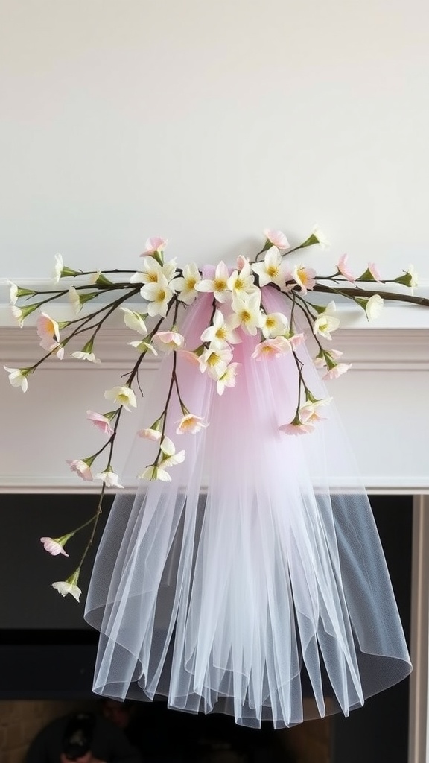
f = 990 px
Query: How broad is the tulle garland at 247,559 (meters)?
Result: 0.39
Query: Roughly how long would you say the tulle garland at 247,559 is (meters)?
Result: 0.58
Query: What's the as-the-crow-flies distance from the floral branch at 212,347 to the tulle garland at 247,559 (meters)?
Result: 0.29
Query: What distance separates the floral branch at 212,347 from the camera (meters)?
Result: 1.26
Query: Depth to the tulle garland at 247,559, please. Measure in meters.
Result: 1.32
